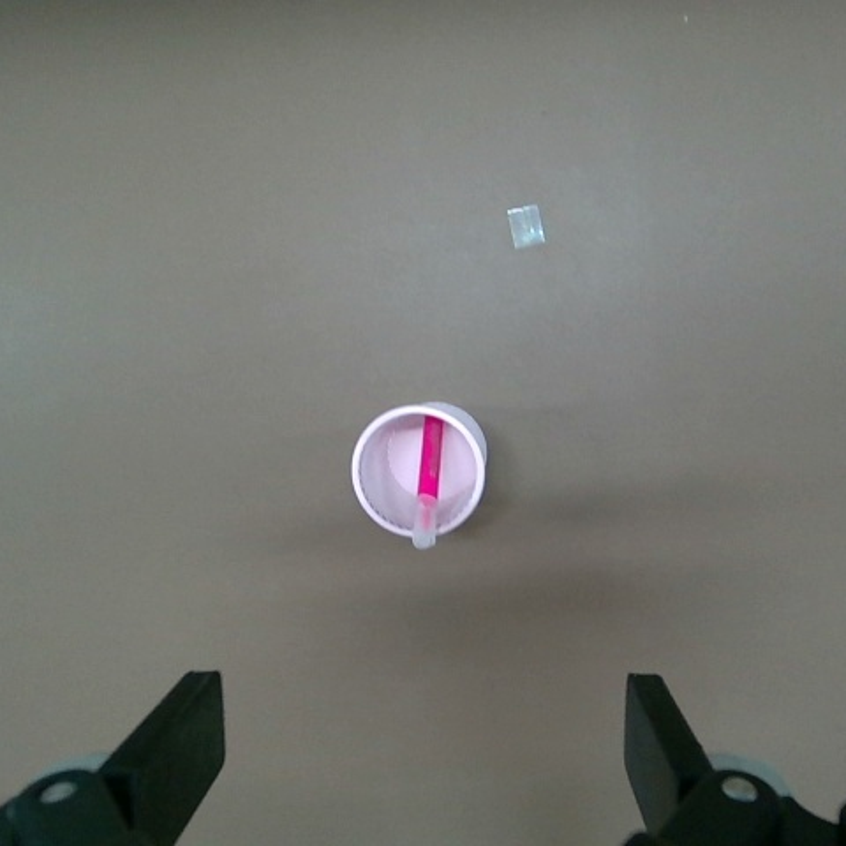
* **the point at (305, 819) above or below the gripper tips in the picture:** Below.
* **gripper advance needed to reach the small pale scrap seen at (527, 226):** 15.0 in.
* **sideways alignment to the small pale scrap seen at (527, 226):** Right by 2.1 in.
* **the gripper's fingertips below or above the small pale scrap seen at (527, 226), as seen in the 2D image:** Below.
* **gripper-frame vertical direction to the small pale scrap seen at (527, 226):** Up.
